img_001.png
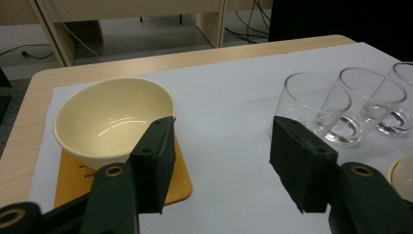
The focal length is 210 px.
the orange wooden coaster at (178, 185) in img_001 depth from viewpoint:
0.236 m
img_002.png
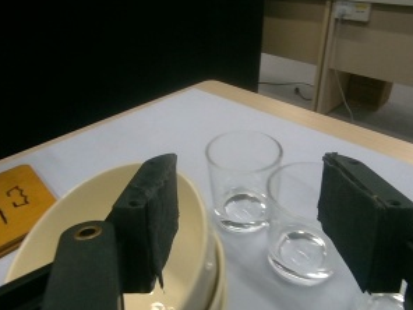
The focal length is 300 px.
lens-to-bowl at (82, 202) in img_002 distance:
0.210 m
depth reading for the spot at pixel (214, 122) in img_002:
0.522 m
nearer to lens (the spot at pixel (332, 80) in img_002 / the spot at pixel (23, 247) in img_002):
The spot at pixel (23, 247) in img_002
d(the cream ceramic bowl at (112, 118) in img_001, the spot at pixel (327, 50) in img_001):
0.502 m
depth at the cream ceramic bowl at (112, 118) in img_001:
0.272 m
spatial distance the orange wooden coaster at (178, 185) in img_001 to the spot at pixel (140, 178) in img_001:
0.173 m
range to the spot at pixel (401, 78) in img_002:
1.448 m
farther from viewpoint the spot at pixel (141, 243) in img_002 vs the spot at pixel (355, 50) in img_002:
The spot at pixel (355, 50) in img_002
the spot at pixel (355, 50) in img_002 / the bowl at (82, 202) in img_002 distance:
1.698 m
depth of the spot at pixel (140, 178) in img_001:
0.072 m
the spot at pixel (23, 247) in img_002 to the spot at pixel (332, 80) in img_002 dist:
1.905 m
